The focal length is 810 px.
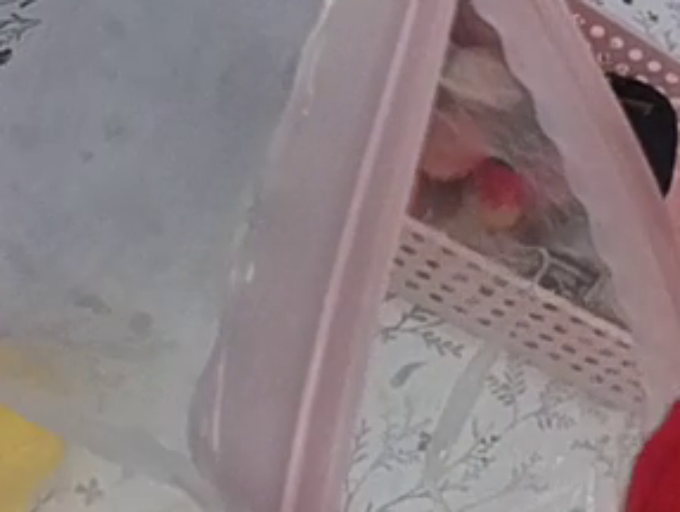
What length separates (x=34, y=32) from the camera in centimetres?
43.3

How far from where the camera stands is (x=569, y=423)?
44.3cm

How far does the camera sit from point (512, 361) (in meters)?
0.446

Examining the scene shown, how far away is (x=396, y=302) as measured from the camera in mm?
441

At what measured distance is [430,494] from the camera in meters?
0.403
